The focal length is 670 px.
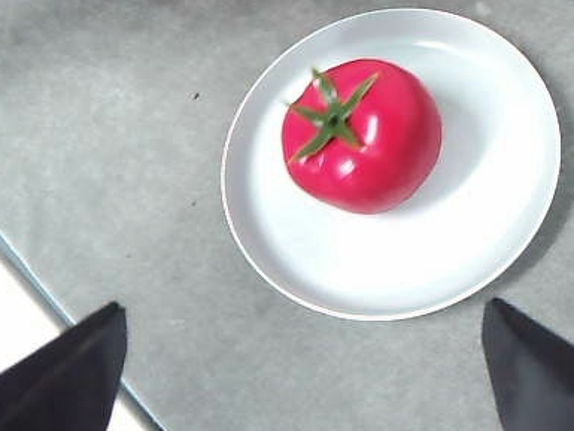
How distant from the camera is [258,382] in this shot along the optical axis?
0.362 metres

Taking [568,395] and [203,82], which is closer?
[568,395]

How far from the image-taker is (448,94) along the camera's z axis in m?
0.377

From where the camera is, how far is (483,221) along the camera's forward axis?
0.347 metres

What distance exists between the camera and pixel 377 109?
320mm

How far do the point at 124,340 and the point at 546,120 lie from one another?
0.282m

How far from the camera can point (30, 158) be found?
469 mm

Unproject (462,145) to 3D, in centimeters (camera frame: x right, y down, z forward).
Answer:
(9.6, -3.8, 36.4)

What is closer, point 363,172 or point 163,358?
point 363,172

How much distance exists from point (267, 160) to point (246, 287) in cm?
7.6

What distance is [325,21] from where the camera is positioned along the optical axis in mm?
427

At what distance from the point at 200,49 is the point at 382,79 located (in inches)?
6.80

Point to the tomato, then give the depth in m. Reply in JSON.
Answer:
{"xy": [361, 133], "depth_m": 0.321}

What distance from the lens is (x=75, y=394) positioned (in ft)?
0.339

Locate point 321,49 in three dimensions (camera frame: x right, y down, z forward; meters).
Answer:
(0.021, -0.102, 0.407)

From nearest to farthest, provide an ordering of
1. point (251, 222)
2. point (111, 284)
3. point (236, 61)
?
point (251, 222), point (111, 284), point (236, 61)

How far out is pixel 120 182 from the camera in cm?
43.8

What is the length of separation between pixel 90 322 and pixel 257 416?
0.258 meters
